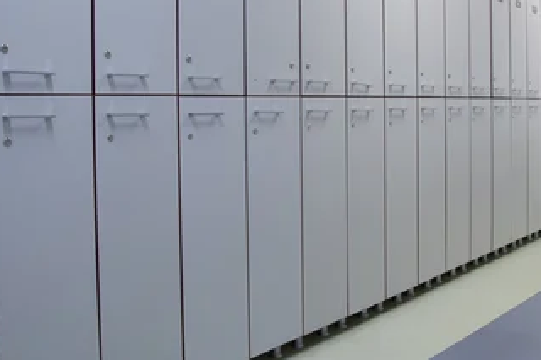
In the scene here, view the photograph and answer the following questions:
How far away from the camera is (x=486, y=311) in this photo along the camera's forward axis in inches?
159

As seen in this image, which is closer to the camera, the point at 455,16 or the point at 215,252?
the point at 215,252

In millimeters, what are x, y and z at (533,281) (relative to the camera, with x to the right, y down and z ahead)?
(1908, 733, 4712)

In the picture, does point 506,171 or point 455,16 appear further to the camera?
point 506,171

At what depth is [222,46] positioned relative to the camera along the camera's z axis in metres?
2.91

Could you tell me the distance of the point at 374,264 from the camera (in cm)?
397

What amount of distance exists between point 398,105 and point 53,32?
7.81 ft

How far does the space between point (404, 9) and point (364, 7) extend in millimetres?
489

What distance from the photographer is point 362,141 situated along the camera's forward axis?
150 inches

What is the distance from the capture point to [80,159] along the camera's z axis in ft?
8.02

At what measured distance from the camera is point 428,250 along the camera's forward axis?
4.50 metres

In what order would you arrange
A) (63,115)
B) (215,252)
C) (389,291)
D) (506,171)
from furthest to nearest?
(506,171), (389,291), (215,252), (63,115)

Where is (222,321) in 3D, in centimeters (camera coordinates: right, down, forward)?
(-21, 63, 303)

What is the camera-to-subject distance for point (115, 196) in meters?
2.57

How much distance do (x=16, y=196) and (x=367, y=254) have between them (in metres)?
2.21

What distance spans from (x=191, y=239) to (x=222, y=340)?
51cm

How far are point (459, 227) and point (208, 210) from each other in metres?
2.56

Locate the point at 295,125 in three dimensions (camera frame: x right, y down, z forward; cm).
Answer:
(13, -28, 333)

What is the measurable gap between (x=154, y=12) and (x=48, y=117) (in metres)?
0.62

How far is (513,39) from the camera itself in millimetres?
5537

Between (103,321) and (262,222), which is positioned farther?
(262,222)

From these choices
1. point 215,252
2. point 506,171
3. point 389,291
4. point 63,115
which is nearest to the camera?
point 63,115

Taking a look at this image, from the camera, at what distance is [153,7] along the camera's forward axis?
8.58 ft
